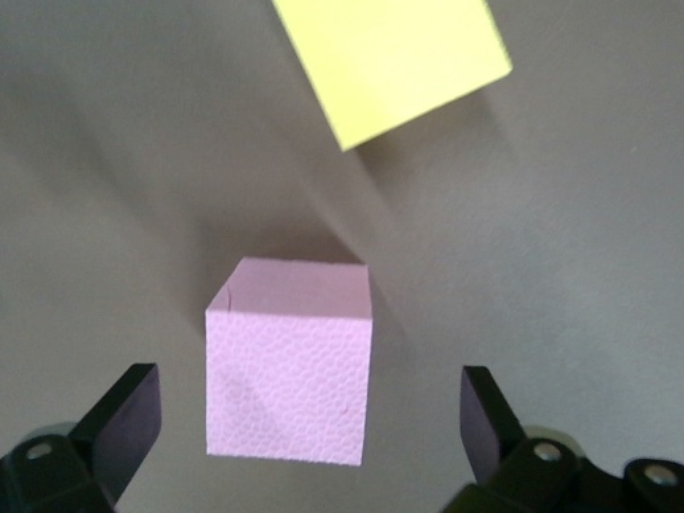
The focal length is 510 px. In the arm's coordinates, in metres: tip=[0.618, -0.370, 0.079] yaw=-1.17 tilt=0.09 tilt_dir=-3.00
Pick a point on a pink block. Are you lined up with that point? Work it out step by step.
Pink block: at (288, 380)
Where the gripper would land: (315, 362)
Gap right in the image: about -0.010 m
Gap up in the image: about -0.008 m
Image right, in the arm's axes = (cos(yaw), sin(yaw)) = (cos(-1.17), sin(-1.17)) = (0.390, -0.921)
Image up, in the arm's axes = (-sin(yaw), cos(yaw)) = (0.921, 0.390)
Move = gap right * image right + gap up * image up = -0.010 * (0.390, -0.921) + (-0.008) * (0.921, 0.390) = (-0.011, 0.006) m
Goal = tip + move = (0.618, -0.370) + (-0.011, 0.006) = (0.607, -0.364) m
Length of the move = sqrt((-0.011)^2 + 0.006^2) = 0.013 m
Lined up (within 0.02 m)? 0.013 < 0.02, so yes
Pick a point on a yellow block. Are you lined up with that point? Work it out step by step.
Yellow block: at (387, 13)
Where the gripper would land: (315, 362)
Gap right in the image: about 0.027 m
Gap up in the image: about 0.119 m
Image right, in the arm's axes = (cos(yaw), sin(yaw)) = (cos(-1.17), sin(-1.17)) = (0.390, -0.921)
Image up, in the arm's axes = (-sin(yaw), cos(yaw)) = (0.921, 0.390)
Move = gap right * image right + gap up * image up = 0.027 * (0.390, -0.921) + 0.119 * (0.921, 0.390) = (0.120, 0.022) m
Goal = tip + move = (0.618, -0.370) + (0.120, 0.022) = (0.738, -0.348) m
Length of the move = sqrt(0.120^2 + 0.022^2) = 0.122 m
Lined up (within 0.02 m)? 0.122 >= 0.02, so no
